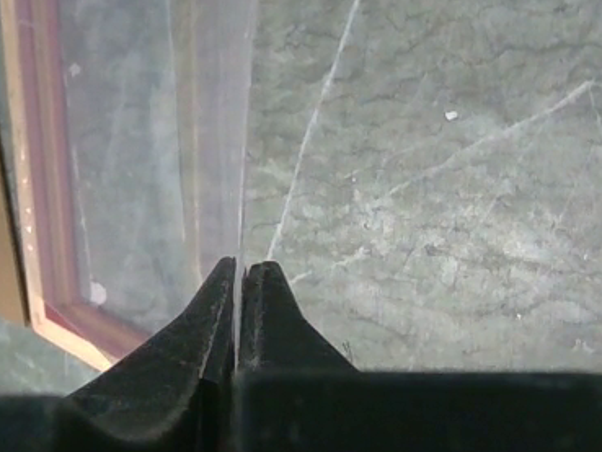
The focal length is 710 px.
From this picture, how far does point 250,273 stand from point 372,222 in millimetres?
149

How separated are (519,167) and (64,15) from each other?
0.235 m

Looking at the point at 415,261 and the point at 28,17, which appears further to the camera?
the point at 28,17

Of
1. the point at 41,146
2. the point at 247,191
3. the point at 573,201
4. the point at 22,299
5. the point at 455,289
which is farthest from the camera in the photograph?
the point at 22,299

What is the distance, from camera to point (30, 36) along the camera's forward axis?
36.5 centimetres

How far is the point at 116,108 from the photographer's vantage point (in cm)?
34.1

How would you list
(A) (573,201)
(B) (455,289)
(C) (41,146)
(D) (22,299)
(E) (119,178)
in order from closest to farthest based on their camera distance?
(A) (573,201)
(B) (455,289)
(E) (119,178)
(C) (41,146)
(D) (22,299)

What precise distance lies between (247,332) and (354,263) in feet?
0.614

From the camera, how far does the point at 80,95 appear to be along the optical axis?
0.355 meters

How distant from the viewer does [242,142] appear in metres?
0.300

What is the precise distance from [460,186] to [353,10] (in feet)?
0.240

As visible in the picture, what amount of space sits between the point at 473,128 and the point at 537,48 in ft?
0.110

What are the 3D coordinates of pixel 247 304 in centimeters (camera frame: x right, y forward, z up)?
(-0.9, 11.3, -1.2)

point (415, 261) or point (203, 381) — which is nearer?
point (203, 381)

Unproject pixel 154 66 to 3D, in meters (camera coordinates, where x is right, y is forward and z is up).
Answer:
(-0.067, 0.318, 0.073)

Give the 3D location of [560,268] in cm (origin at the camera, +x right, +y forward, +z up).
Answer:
(8.5, 23.6, -1.4)

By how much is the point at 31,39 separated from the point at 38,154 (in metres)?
0.063

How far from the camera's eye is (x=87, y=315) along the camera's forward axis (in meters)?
0.404

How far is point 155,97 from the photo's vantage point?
1.059 ft

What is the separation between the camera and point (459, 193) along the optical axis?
24.8 cm

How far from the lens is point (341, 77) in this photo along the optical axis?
0.262 meters

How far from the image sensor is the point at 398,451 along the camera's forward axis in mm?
33

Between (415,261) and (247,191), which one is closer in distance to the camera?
(415,261)
